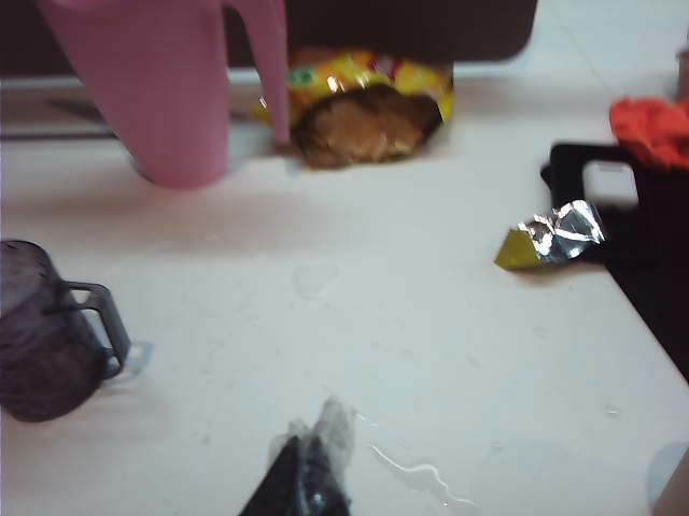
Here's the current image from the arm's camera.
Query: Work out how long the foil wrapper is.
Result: 9.2 centimetres
